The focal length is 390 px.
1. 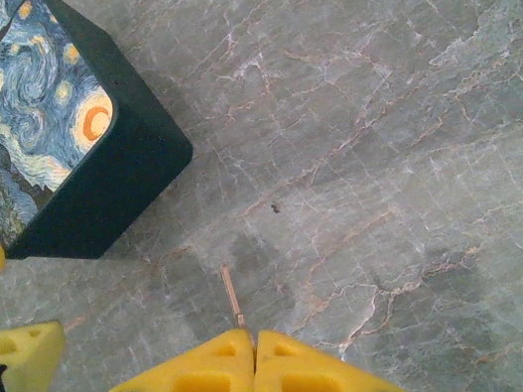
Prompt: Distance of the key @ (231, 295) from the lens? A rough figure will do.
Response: That's 24 cm.

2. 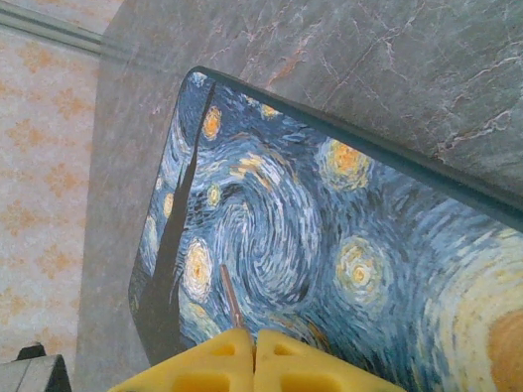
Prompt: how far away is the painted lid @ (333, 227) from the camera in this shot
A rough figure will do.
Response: Maybe 10 cm.

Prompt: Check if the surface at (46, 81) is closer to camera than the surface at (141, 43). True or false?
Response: false

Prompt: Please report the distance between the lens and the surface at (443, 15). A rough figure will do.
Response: 16 cm or so.

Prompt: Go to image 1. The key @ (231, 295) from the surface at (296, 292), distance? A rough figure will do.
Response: About 4 cm.

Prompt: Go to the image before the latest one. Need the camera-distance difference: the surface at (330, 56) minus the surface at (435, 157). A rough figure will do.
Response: The surface at (330, 56) sits 4 cm further back.

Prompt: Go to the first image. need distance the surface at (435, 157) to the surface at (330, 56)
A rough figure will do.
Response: Around 9 cm.

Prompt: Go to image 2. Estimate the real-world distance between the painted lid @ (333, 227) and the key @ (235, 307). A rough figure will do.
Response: Just about 5 cm.

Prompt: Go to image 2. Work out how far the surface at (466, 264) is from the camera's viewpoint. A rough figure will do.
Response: Somewhere near 7 cm.

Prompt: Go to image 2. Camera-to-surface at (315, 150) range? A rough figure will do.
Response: That's 10 cm.

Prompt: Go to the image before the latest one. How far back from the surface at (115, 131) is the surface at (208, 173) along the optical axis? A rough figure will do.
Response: 6 cm.

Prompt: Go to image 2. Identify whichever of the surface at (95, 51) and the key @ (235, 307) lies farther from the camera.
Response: The surface at (95, 51) is deeper.

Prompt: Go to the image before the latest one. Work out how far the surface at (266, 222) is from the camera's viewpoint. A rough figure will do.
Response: I'd say 24 cm.

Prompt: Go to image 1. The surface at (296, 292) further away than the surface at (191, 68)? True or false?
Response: false

